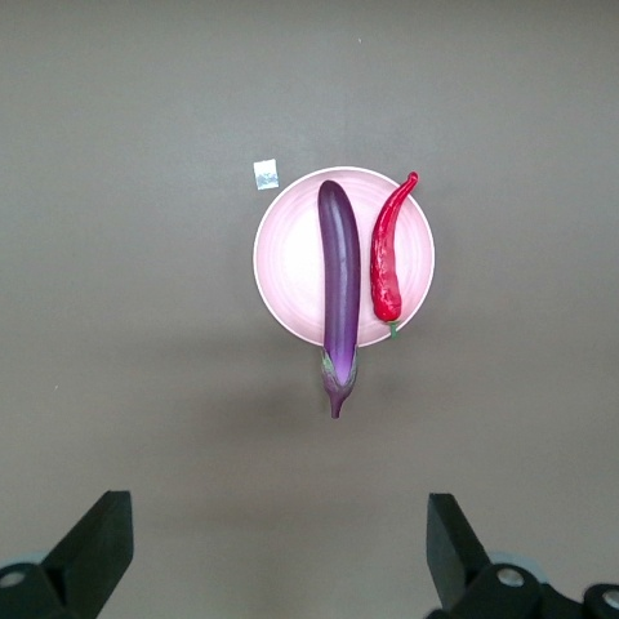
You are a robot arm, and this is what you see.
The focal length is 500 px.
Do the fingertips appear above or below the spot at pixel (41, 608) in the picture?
above
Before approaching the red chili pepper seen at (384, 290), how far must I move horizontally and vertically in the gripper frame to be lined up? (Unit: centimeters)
right: 8.7 centimeters, up: 5.5 centimeters
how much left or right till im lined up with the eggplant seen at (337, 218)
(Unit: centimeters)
right: 3.4 centimeters
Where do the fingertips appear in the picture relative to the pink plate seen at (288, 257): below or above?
below
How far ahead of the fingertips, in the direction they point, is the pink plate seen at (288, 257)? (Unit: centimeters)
40.5 centimeters
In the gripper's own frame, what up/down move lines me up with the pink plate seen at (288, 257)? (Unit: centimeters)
up: 9.2 centimeters
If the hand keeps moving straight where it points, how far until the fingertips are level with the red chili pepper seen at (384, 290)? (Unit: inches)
15.1 inches
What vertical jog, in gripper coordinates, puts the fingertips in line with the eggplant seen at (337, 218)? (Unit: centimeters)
up: 13.1 centimeters
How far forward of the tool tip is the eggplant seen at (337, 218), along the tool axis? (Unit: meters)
0.367 meters
